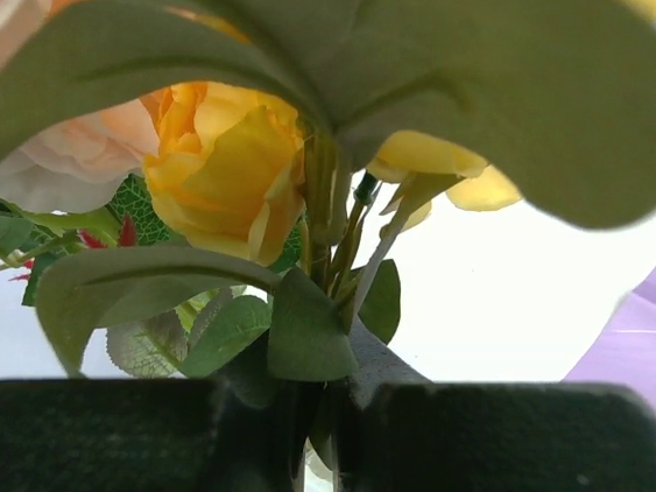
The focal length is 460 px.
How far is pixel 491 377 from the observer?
1.323 ft

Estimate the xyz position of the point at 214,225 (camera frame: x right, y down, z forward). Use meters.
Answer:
(-0.028, -0.005, 0.114)

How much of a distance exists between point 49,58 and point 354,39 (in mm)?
53

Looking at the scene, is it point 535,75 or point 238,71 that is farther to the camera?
point 238,71

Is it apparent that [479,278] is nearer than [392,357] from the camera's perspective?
No

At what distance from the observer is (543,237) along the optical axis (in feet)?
1.546

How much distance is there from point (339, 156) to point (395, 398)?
69 mm

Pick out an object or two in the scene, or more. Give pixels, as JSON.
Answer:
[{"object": "green stems", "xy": [345, 252]}]

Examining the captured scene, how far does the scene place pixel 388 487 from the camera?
0.099 ft

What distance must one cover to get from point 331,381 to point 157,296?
0.065m

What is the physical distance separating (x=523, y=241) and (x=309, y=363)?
1.455ft

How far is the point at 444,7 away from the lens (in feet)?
0.210

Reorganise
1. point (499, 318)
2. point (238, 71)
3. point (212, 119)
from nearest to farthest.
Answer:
point (238, 71) → point (212, 119) → point (499, 318)

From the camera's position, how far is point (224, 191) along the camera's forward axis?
0.110 metres

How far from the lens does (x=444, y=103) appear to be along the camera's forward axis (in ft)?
0.252

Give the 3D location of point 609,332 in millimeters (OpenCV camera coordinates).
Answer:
(242, 74, 391)

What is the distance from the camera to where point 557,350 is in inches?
15.65

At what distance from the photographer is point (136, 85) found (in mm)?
87
